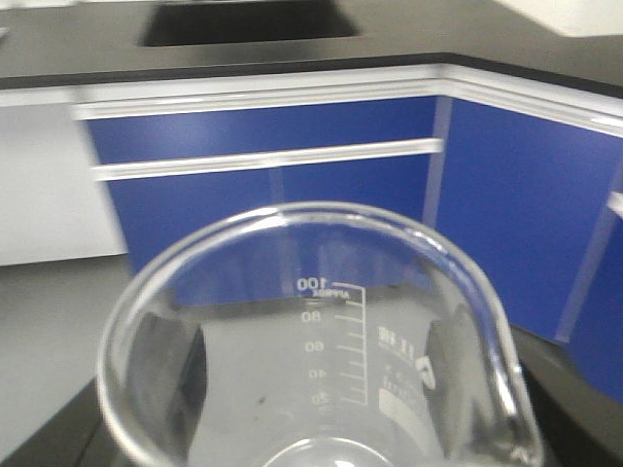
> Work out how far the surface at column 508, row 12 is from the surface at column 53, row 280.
1.516 m
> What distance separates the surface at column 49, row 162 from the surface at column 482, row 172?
1.142 m
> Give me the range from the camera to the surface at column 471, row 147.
1.137 m
